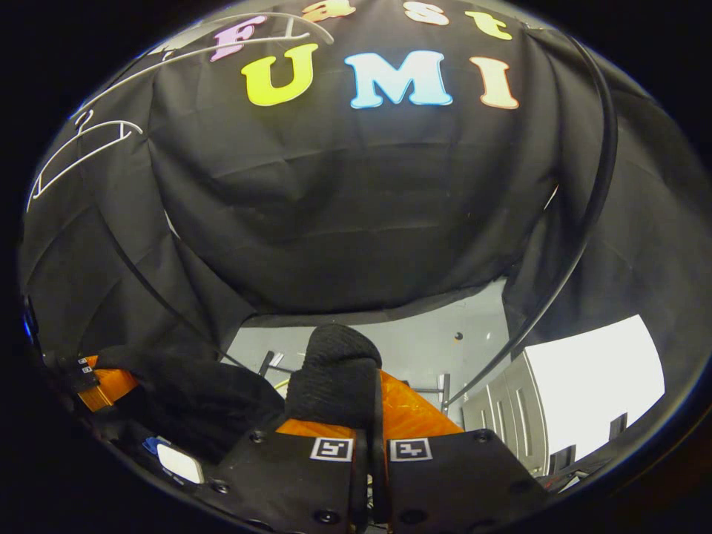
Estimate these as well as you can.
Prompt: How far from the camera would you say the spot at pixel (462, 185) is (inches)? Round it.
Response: Around 30 inches

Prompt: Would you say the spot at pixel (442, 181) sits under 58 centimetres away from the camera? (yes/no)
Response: No

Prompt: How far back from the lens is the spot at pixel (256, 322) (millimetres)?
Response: Around 1291 millimetres

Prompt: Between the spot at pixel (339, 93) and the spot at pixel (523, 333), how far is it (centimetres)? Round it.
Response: Around 87 centimetres

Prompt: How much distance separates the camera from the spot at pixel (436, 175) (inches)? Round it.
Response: Around 29 inches

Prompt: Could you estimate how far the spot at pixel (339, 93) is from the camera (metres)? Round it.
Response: Around 0.57 metres

